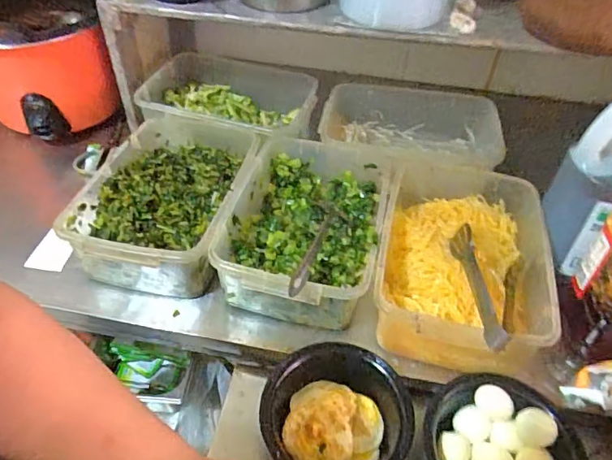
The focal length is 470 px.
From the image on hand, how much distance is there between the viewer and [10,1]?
84.5 centimetres

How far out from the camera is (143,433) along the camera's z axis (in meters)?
0.333

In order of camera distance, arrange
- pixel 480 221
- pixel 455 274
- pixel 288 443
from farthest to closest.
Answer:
pixel 480 221, pixel 455 274, pixel 288 443

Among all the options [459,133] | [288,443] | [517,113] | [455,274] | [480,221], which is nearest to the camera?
[288,443]

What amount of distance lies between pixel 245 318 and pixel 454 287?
276mm

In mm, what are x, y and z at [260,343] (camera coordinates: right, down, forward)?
(-60, 148, 616)

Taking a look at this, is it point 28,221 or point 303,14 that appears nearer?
point 303,14

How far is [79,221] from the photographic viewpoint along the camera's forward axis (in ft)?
2.144

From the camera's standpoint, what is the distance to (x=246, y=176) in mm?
696

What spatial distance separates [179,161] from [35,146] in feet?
1.081

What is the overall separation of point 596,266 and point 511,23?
14.26 inches

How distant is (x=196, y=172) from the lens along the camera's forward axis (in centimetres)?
77.6

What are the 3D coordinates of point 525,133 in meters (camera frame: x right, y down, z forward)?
(0.493, -0.216, 1.057)

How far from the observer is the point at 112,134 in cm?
90.2

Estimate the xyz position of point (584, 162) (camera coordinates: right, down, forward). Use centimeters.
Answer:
(35.1, -8.5, 59.3)

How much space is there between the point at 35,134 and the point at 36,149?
0.057 m

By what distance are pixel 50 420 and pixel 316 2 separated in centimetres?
68.6

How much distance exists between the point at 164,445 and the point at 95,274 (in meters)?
0.383

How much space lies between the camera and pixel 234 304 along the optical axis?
63.7cm

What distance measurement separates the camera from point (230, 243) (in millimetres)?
641

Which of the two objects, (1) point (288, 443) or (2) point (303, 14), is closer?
(1) point (288, 443)

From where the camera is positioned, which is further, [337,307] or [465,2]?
[465,2]

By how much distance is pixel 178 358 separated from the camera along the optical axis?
114.8cm
